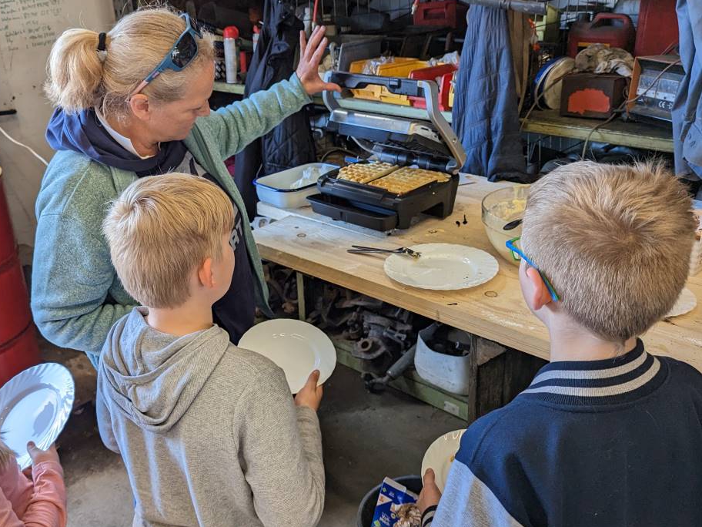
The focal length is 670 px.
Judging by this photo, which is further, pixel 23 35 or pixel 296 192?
pixel 23 35

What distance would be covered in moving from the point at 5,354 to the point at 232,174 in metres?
1.43

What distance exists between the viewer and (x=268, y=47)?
10.3 feet

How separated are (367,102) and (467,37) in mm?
464

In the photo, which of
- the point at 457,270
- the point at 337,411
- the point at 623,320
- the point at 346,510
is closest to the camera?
the point at 623,320

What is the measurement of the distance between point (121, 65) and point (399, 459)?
1621 millimetres

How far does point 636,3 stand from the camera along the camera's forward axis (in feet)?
9.19

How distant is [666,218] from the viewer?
3.07ft

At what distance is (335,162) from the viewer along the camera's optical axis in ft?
9.86

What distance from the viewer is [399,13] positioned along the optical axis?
3.54 metres

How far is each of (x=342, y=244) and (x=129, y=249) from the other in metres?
0.97

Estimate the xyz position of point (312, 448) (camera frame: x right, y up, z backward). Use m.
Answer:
(-0.07, -0.34, -1.23)

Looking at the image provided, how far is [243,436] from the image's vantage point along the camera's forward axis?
109 centimetres

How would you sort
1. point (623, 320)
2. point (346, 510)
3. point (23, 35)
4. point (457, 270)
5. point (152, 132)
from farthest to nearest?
point (23, 35) → point (346, 510) → point (457, 270) → point (152, 132) → point (623, 320)

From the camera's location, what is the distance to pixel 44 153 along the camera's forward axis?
11.4ft

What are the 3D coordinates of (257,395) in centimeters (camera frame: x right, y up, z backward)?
(-15, -22, -108)

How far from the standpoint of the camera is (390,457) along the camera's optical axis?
2.39 meters

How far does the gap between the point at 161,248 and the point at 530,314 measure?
90cm

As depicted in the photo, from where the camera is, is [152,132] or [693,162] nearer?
[152,132]

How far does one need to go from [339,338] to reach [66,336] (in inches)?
51.9

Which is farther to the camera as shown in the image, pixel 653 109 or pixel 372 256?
pixel 653 109

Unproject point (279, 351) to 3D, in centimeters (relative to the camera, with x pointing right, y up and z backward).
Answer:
(-20, -24, -183)

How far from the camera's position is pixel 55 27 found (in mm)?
3365
